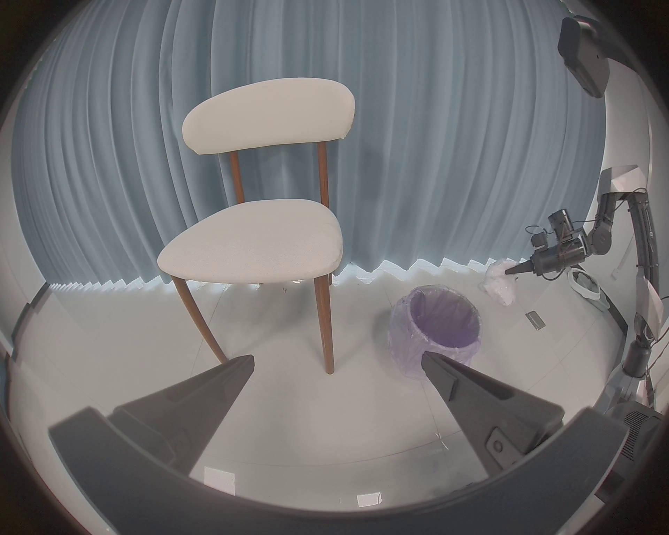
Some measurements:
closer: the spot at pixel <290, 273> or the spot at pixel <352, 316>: The spot at pixel <290, 273>.
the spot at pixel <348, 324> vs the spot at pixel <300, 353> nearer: The spot at pixel <300, 353>.
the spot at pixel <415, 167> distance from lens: 66.2 centimetres.
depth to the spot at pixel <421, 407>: 45.7 centimetres.
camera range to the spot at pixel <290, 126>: 40.6 centimetres.
